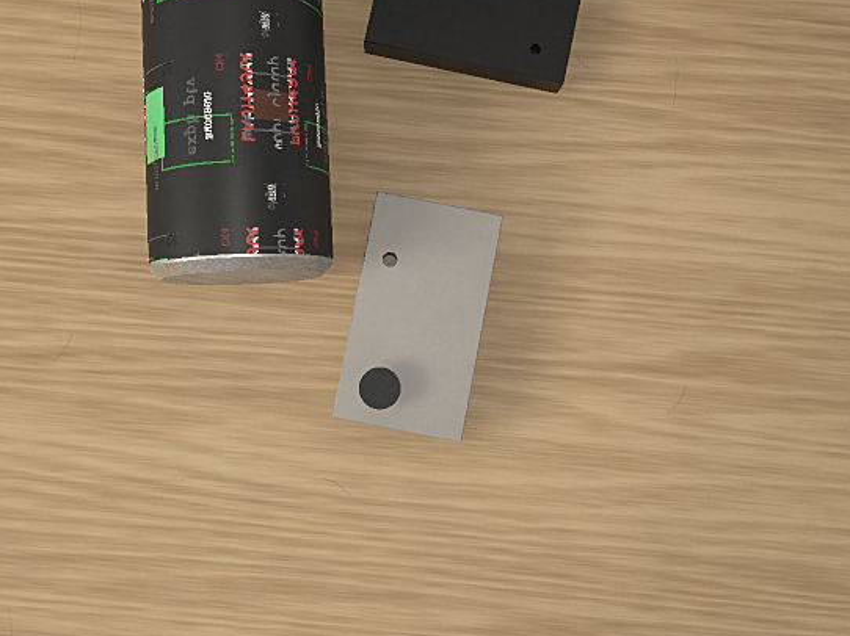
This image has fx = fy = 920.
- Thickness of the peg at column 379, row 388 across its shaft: 1.5 cm
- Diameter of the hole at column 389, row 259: 0.6 cm
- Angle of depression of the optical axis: 86°
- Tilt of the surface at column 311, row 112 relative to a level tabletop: 60°
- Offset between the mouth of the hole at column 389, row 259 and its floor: 1.1 cm
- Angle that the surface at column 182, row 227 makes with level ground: 28°
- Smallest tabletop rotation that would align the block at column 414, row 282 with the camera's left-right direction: 79°
